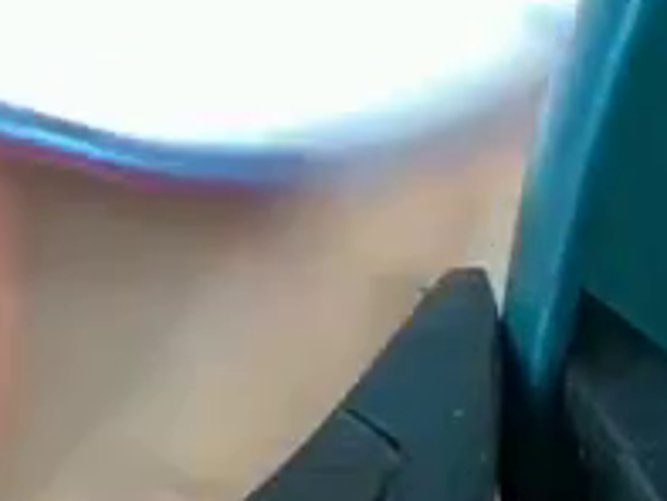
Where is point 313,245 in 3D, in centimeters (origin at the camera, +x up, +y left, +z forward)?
(0.2, 0.4, 24.7)

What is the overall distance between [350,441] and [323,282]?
0.175 meters

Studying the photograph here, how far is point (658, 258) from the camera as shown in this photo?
0.112 meters

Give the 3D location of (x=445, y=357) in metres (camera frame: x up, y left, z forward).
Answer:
(-0.008, -0.009, 0.084)

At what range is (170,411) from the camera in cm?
23.3

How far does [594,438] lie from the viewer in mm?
75

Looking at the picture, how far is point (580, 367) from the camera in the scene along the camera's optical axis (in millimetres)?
82

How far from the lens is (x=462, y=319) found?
0.091 m

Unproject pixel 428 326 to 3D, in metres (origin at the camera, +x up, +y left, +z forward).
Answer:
(-0.006, -0.008, 0.091)

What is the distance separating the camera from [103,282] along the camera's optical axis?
238 millimetres

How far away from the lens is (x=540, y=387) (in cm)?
8.6

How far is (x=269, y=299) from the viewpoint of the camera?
242 millimetres

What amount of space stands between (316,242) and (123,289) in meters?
0.043

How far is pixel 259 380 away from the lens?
238 mm
